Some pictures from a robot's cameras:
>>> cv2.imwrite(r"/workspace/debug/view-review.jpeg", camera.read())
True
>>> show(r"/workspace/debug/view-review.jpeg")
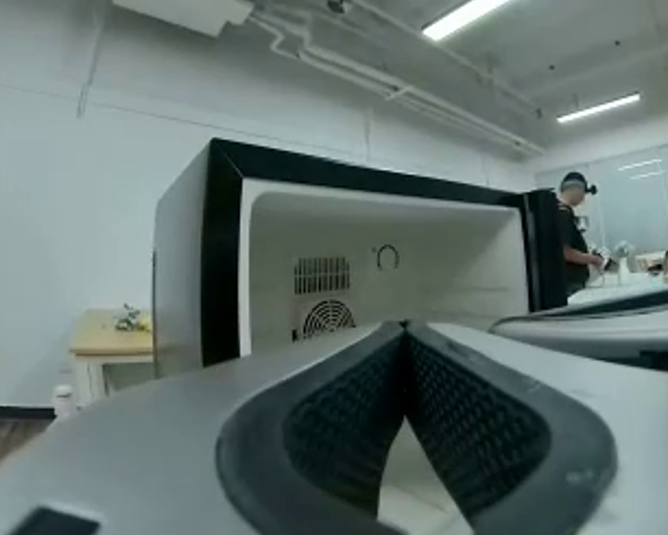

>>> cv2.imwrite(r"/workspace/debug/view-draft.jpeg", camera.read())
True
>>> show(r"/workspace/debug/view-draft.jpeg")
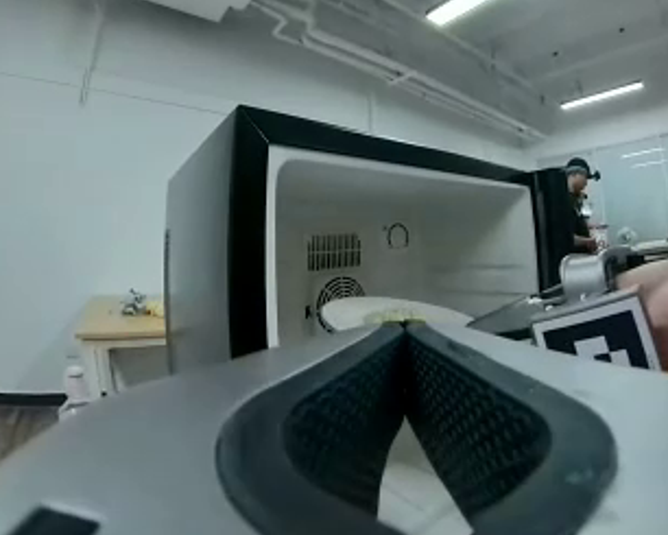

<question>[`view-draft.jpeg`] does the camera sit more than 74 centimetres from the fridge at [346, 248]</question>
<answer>No.</answer>
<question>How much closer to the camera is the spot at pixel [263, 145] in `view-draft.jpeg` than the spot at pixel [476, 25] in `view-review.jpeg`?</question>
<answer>248 centimetres.</answer>
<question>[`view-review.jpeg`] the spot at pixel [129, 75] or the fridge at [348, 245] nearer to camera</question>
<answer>The fridge at [348, 245].</answer>
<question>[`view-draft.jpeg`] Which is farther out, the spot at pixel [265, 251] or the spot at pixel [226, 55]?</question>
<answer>The spot at pixel [226, 55].</answer>
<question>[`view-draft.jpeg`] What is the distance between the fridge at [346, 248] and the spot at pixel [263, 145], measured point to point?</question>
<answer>About 30 centimetres.</answer>
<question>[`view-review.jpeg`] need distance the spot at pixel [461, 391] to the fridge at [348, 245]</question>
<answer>About 41 centimetres.</answer>
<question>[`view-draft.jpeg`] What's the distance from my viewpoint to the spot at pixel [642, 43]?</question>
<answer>About 237 centimetres.</answer>
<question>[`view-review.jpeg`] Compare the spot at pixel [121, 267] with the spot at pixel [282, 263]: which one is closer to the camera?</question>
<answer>The spot at pixel [282, 263].</answer>
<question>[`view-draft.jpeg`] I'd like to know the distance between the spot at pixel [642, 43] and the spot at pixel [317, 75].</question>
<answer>About 427 centimetres.</answer>
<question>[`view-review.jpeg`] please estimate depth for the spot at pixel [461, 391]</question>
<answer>About 8 centimetres.</answer>
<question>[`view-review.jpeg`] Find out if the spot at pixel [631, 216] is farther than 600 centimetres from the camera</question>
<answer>No.</answer>
